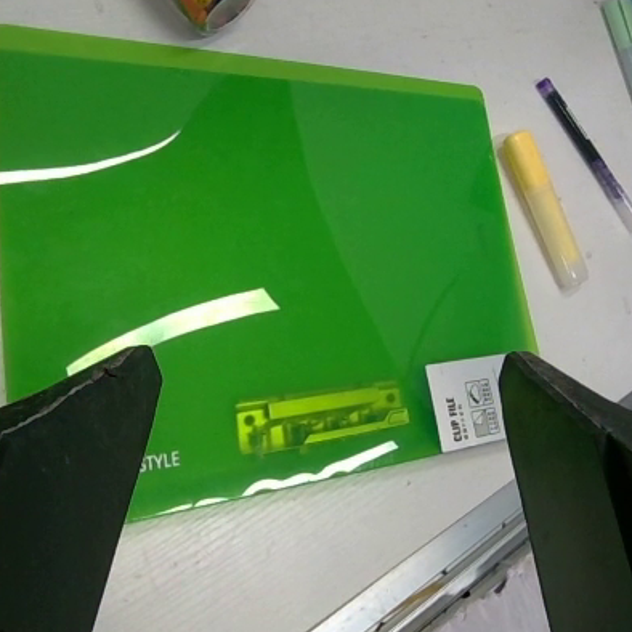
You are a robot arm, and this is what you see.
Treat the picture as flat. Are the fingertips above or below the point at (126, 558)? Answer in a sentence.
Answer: The fingertips appear above the point at (126, 558) in the picture.
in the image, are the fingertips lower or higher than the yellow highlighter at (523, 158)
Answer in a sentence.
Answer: The fingertips are lower in the image.
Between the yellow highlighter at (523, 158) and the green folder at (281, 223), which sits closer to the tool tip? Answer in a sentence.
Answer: The green folder is the closer one.
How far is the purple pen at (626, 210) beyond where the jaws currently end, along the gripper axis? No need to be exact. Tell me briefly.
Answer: About 11 inches, forward only.
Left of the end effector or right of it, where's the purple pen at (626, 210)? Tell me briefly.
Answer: Right, judging by the image.
